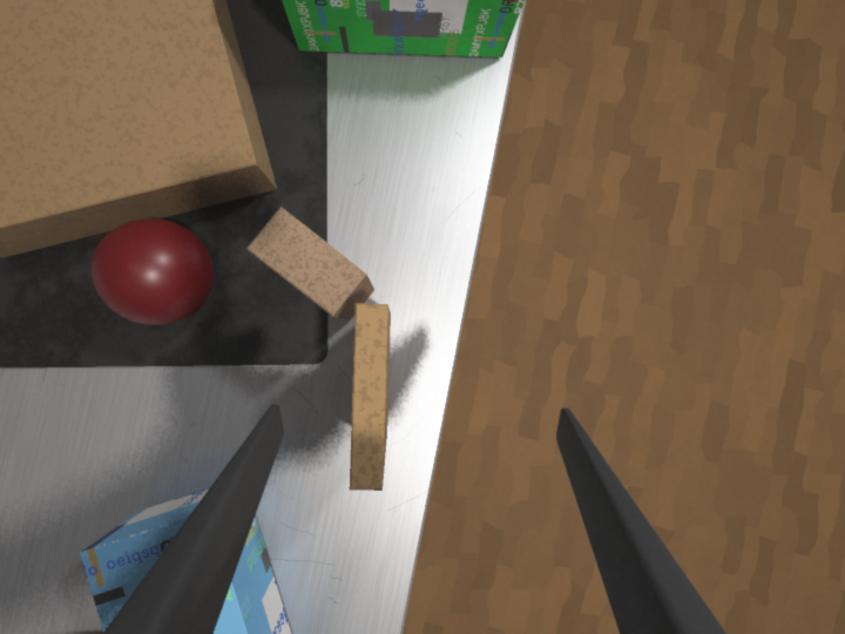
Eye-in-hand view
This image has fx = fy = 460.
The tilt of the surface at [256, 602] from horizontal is 90 deg.
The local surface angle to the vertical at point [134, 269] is 81 deg.
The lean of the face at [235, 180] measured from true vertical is 0 deg.
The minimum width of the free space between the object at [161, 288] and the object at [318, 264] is 3.8 centimeters.
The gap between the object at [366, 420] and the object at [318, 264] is 0.6 centimeters.
